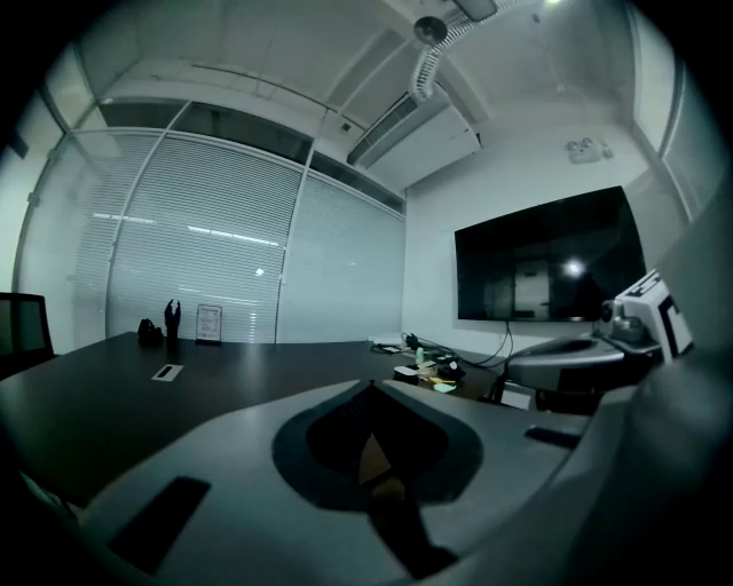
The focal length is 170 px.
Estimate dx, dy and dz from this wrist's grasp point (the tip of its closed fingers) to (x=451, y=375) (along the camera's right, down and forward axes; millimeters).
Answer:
(391, 341, 649)

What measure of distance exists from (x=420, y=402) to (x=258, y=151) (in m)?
1.838

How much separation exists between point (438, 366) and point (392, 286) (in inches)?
43.62

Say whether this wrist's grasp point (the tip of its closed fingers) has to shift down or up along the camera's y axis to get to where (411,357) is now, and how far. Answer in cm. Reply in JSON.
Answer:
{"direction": "down", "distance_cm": 37.9}

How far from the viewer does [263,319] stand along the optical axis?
1.138 meters

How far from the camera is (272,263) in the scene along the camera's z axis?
1181mm

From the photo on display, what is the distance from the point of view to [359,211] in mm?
1662

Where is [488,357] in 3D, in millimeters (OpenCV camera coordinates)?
(854, 450, 1073)

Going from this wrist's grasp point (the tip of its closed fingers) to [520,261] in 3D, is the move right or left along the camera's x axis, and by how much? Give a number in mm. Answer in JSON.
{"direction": "right", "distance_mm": 963}

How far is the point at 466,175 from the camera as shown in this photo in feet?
4.624

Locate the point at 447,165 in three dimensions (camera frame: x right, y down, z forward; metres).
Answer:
(0.884, -1.503, 1.619)

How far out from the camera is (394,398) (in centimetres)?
8.5

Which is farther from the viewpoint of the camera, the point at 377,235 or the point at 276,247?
the point at 377,235

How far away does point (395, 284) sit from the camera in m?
1.920

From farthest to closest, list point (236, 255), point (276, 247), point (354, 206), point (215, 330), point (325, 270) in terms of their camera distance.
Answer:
1. point (354, 206)
2. point (325, 270)
3. point (276, 247)
4. point (236, 255)
5. point (215, 330)

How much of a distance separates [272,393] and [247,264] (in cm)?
96.2

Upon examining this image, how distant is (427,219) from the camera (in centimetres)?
180.2

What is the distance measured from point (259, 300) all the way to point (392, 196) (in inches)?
75.60

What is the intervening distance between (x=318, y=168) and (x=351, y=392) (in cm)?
192.6

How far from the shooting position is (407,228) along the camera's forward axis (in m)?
2.061

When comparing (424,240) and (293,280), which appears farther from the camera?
(424,240)

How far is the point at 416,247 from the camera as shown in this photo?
190.5 cm

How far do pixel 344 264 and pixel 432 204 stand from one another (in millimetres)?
1226

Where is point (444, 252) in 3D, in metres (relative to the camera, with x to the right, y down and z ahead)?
(0.726, -0.423, 1.584)

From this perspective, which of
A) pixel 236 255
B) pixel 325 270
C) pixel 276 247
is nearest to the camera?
pixel 236 255

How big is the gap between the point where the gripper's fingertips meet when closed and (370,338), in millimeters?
1570
